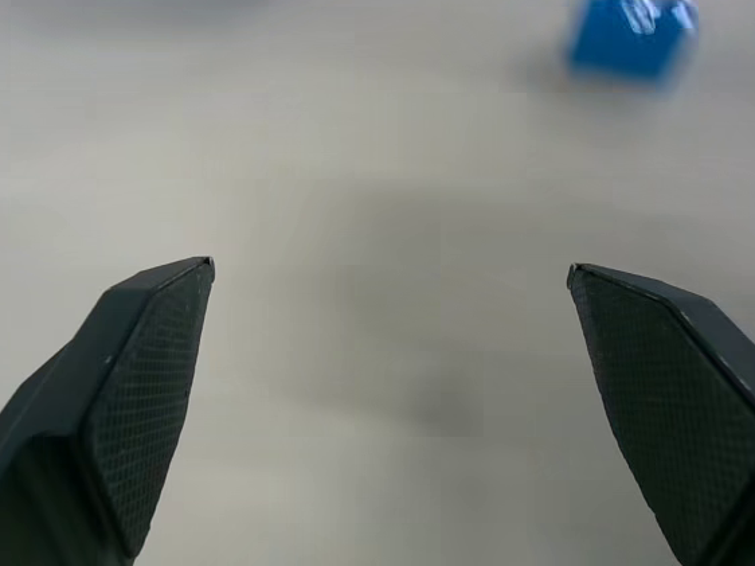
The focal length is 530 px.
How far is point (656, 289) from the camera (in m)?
0.078
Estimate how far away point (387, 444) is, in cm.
8.1
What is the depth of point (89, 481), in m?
0.059
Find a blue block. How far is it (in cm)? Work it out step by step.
Pixel: (637, 31)
Edges: (581, 19), (692, 38)
Apparent size = √((692 − 581)² + (38 − 19)²) = 113 px
Actual size ≈ 3.3 cm
Depth = focal length × actual size ÷ apparent size = 530 × 3.3 ÷ 113 = 15.5 cm
